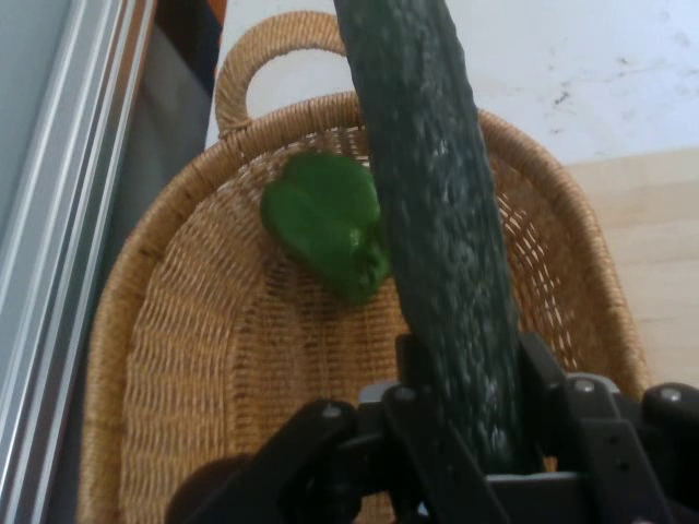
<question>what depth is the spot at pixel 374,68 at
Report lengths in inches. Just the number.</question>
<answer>6.1</answer>
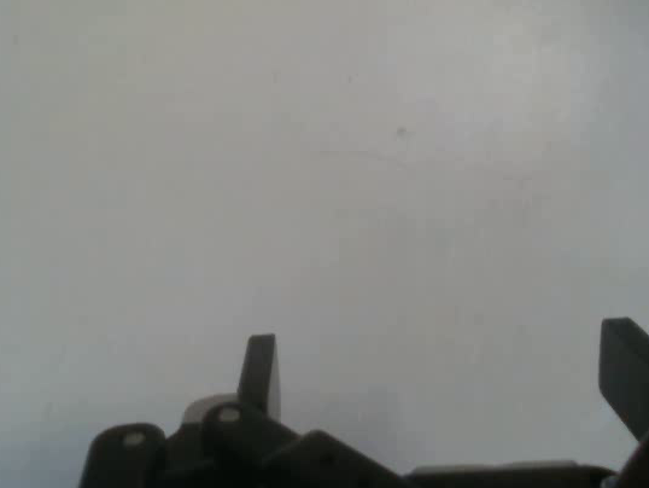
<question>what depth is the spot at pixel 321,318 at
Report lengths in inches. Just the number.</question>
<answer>13.1</answer>
